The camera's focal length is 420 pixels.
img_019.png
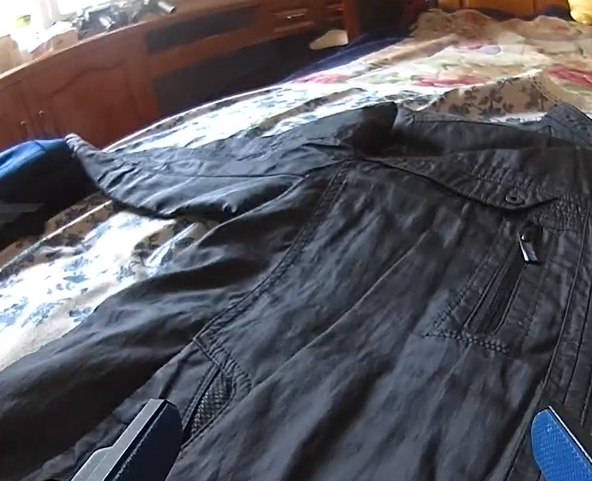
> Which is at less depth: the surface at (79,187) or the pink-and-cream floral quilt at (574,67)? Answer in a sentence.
The surface at (79,187) is the nearer one.
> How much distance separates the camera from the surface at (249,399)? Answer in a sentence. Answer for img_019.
The depth is 6.4 in.
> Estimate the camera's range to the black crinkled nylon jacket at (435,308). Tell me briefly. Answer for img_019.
7.5 in.
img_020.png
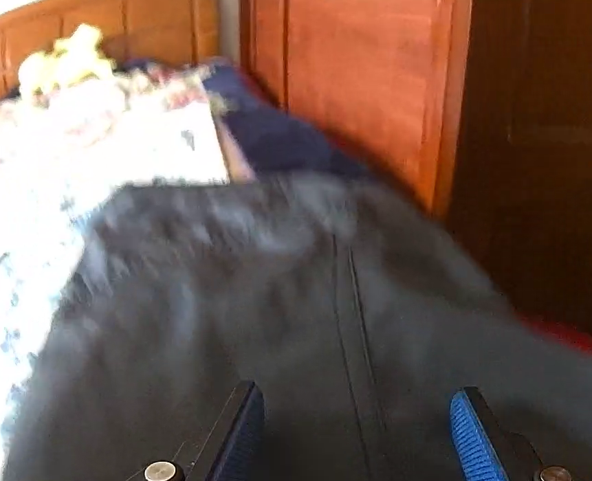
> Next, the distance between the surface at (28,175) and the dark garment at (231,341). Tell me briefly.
33.8 in
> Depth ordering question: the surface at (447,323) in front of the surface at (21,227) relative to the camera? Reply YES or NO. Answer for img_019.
YES
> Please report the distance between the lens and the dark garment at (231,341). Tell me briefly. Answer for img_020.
Estimated at 6.6 in.
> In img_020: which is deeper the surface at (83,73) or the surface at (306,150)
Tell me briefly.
The surface at (83,73), by depth.
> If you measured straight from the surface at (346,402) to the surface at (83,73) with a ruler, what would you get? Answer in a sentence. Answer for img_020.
They're about 71.6 in apart.
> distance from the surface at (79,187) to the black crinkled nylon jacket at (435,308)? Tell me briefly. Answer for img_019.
Close to 17.7 in.
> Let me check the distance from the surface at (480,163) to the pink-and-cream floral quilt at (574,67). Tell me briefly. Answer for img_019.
Straight line: 30.1 in.
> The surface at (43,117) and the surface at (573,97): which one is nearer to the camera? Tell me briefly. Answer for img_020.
Going with the surface at (573,97).
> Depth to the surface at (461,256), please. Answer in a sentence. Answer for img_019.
It's roughly 8.9 in from the lens.
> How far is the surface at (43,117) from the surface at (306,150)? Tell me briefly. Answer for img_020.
Roughly 52.2 in in a straight line.
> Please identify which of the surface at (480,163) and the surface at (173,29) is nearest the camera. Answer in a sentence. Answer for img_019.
That's the surface at (480,163).
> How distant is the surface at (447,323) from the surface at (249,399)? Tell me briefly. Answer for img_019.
About 3.7 in apart.
